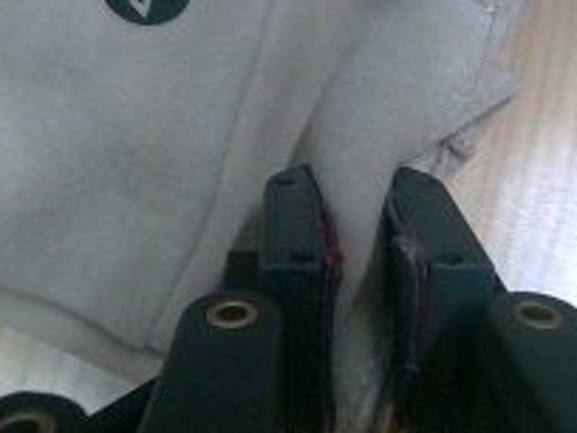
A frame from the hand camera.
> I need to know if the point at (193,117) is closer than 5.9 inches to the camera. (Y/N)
Y
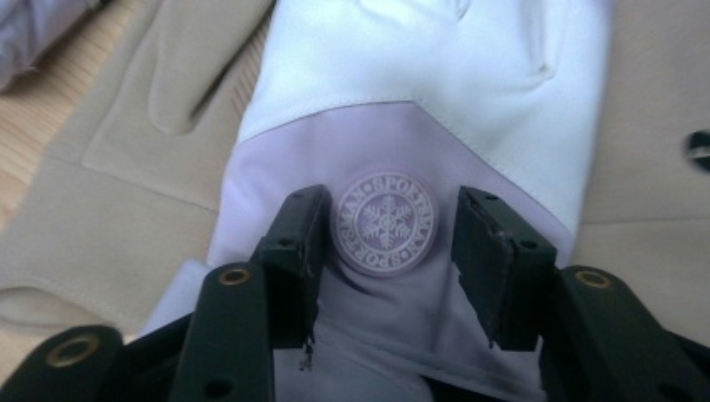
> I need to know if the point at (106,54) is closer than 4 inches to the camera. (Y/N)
N
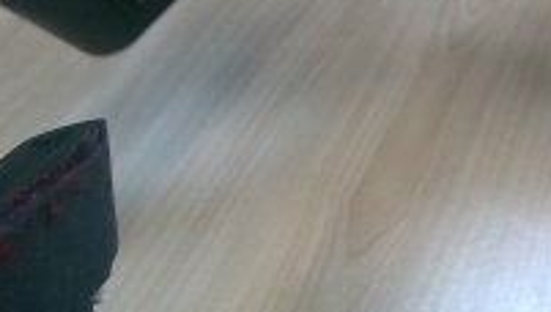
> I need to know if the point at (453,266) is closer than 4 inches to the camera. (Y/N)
N
